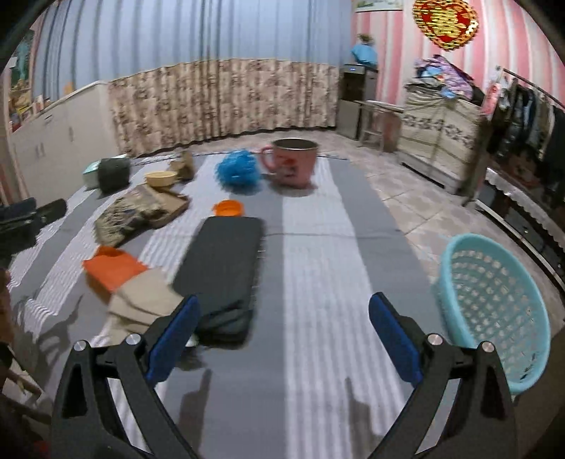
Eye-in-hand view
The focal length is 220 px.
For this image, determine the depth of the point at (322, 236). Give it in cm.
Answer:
Close to 26.5 centimeters.
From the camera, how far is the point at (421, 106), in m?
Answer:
Depth: 1.458 meters.
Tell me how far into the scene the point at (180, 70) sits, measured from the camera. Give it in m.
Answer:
Looks like 1.557 meters.
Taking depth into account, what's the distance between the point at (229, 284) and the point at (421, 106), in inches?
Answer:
roughly 86.1 inches
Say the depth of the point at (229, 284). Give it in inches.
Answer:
Its depth is about 7.2 inches.
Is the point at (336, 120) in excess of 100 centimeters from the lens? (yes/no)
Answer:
yes
